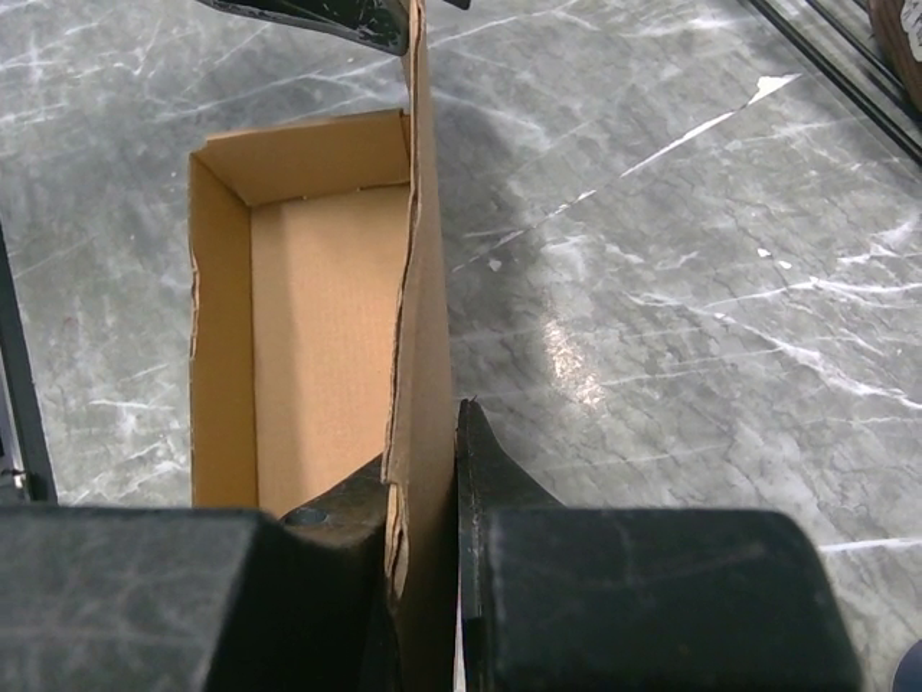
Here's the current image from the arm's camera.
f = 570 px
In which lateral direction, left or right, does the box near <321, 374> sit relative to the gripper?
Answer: Confirmed: left.
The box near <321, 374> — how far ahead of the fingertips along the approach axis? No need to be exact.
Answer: Around 8 cm forward.
